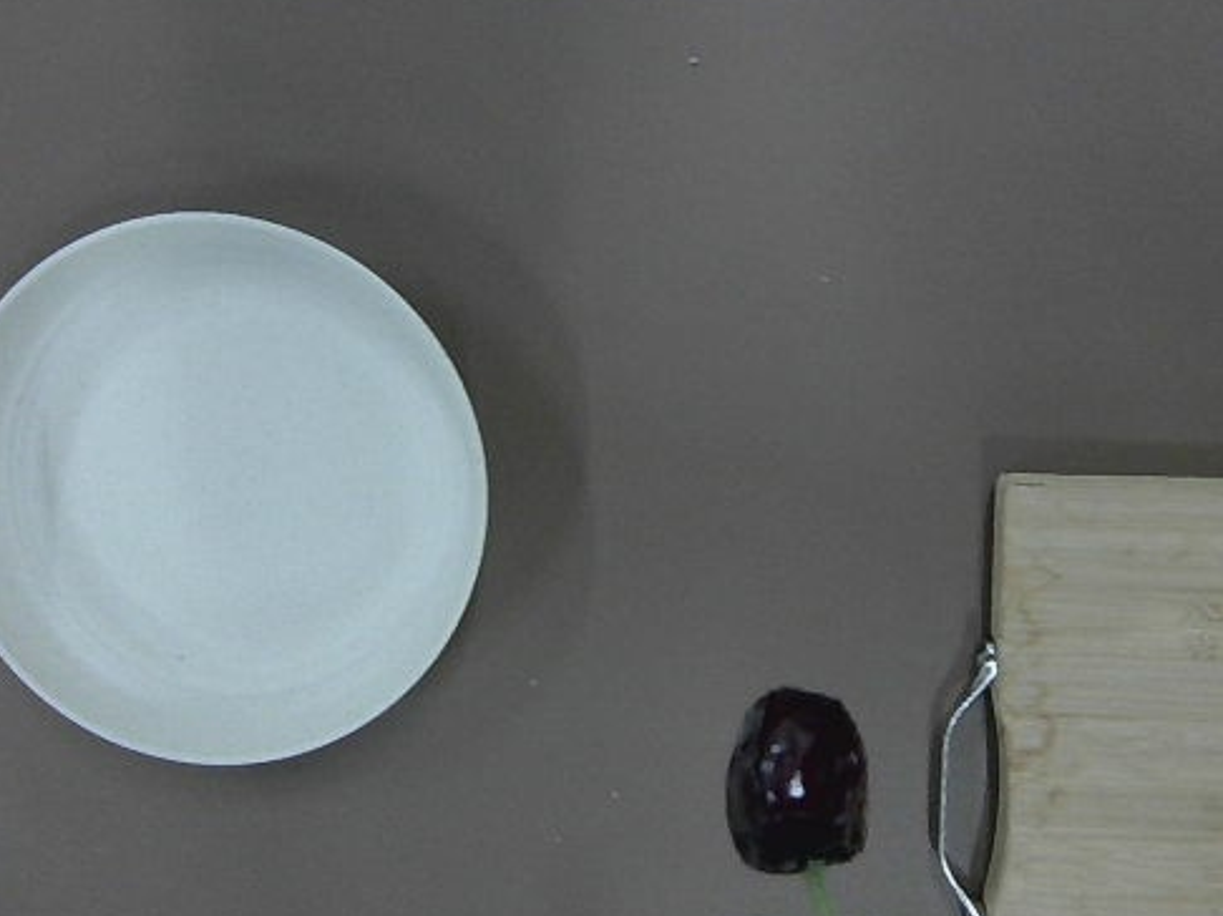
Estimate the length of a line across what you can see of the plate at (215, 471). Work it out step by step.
Real size ≈ 19.4 cm
Opposite edges: (211, 215), (211, 763)
Apparent size = 763 - 215 = 548 px
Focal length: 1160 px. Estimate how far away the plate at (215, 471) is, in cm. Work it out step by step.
Distance = focal length × real size / apparent size = 1160 × 19.4 / 548 = 41.1 cm
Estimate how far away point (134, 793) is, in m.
0.440
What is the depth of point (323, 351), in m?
0.422
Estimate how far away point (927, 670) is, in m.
0.434
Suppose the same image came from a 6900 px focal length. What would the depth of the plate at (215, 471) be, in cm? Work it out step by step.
Distance = focal length × real size / apparent size = 6900 × 19.4 / 548 = 244.3 cm
